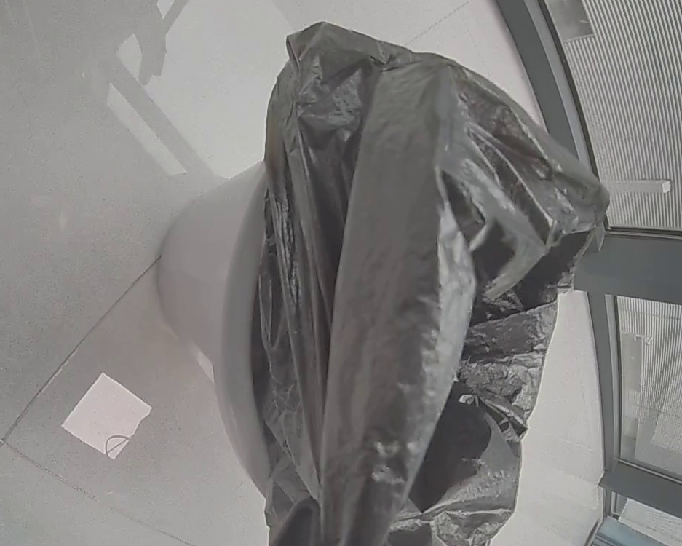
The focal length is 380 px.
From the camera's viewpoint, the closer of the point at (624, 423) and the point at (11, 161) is the point at (11, 161).
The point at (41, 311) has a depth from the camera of 25 centimeters.
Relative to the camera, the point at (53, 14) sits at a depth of 23 centimeters.
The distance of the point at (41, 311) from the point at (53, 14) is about 24 centimeters.
